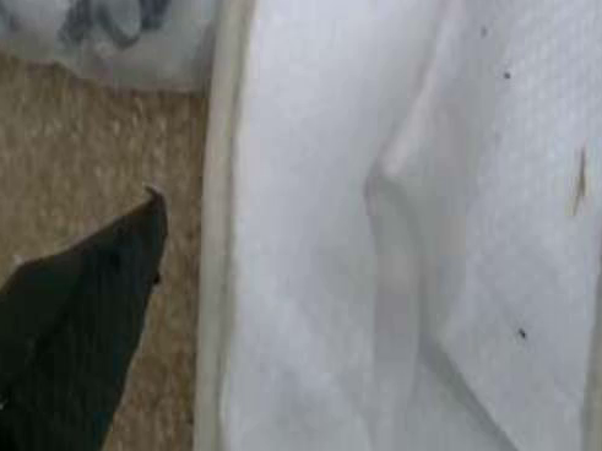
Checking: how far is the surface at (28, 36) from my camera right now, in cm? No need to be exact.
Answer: ~16 centimeters
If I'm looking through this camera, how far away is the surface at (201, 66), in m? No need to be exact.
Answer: ~0.16 meters
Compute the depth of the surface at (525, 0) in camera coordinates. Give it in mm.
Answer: ~140 millimeters
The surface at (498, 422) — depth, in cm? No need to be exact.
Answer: ~13 centimeters
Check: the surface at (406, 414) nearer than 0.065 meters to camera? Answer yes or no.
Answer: no
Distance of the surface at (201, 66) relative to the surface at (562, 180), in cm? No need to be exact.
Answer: ~10 centimeters
